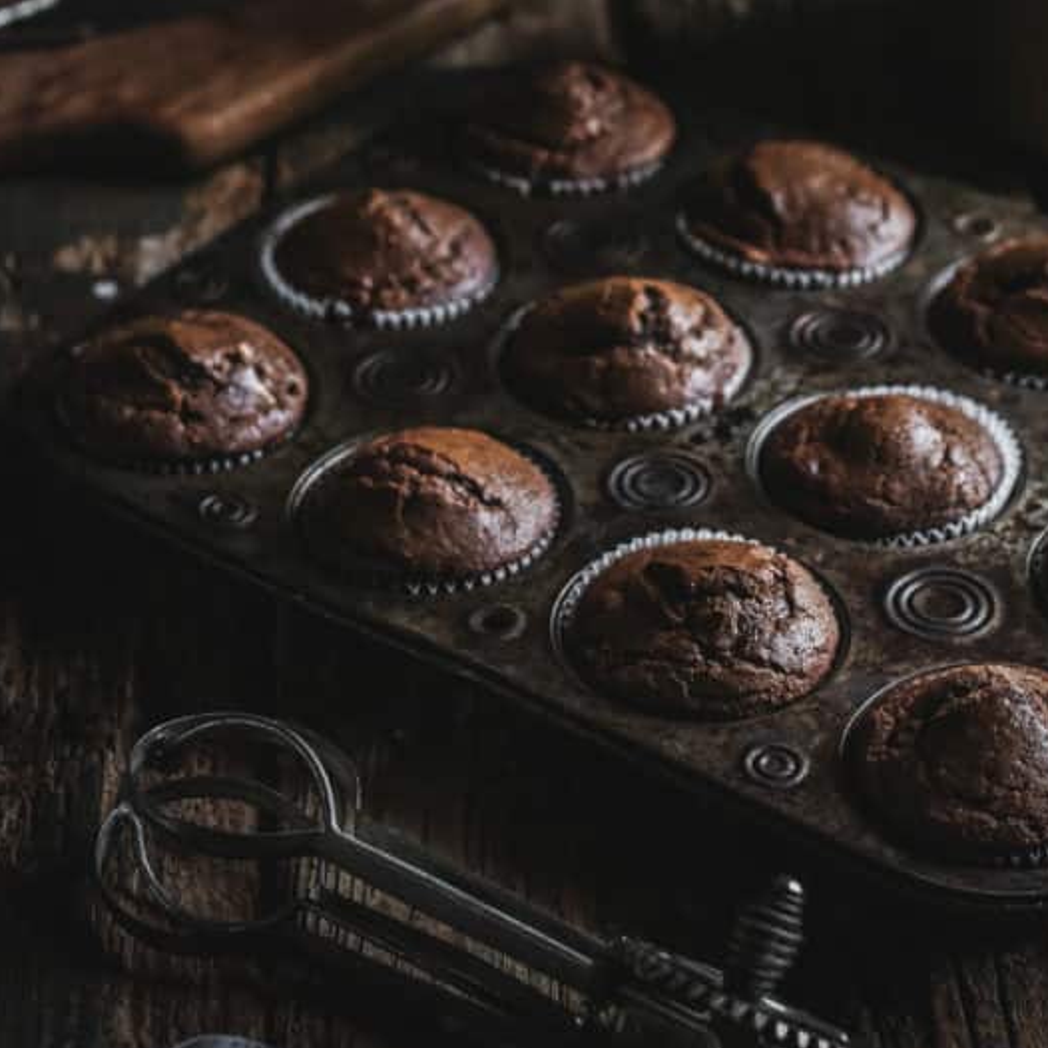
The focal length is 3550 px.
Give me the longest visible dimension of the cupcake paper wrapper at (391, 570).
6.3cm
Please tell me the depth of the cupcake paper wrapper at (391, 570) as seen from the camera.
86.0cm
